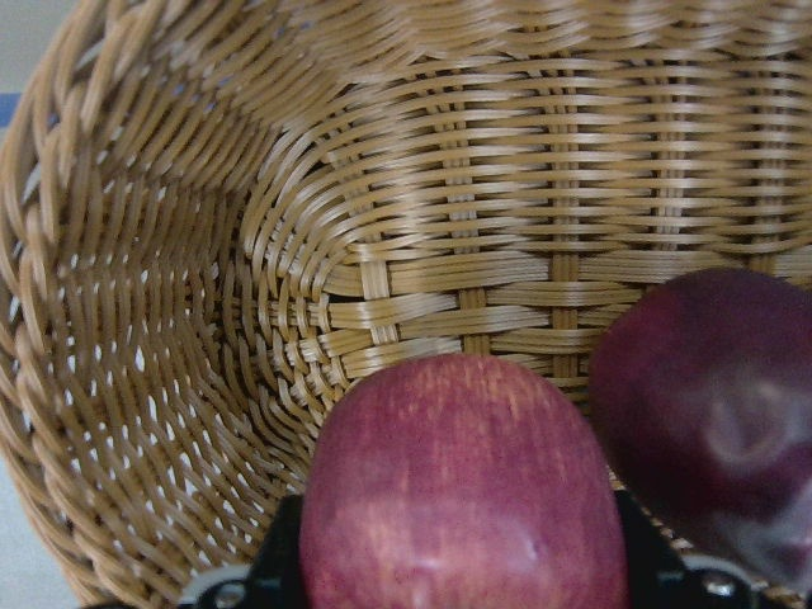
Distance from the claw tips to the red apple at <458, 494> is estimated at 4.1 centimetres.
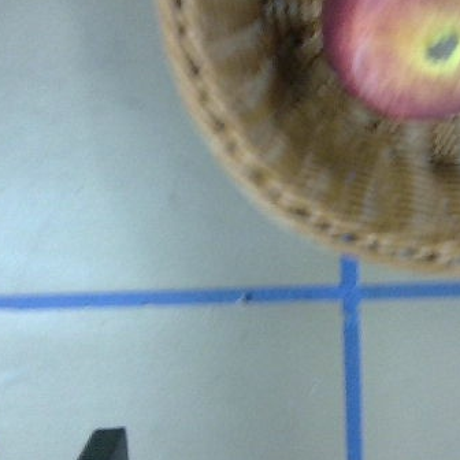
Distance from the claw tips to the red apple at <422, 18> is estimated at 15.6 centimetres.
